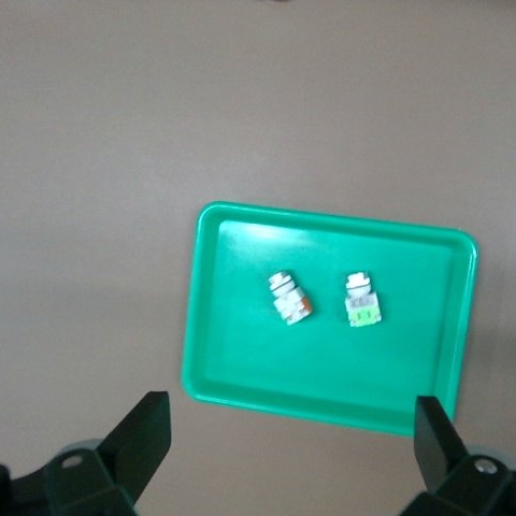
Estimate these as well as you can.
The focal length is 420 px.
The side offset from the fingertips to the tray seen at (x=230, y=371) works out to 0.106 metres left.
Moving straight along its axis, the tool tip reaches the level of the tray seen at (x=230, y=371) after 0.370 metres.
